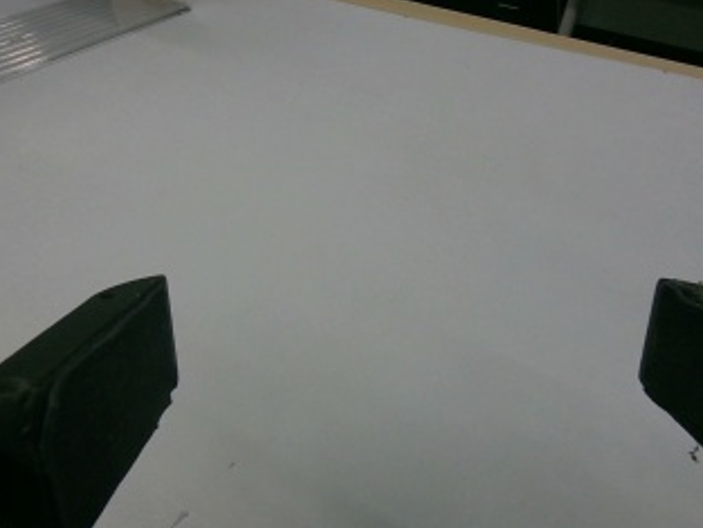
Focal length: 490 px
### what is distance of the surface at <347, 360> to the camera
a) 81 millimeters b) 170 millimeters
b) 170 millimeters

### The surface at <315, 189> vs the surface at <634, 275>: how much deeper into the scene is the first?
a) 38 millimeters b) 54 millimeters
a) 38 millimeters

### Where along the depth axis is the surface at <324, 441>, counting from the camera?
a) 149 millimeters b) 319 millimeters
a) 149 millimeters

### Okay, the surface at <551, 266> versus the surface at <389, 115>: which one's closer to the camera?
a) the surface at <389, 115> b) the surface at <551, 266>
b) the surface at <551, 266>

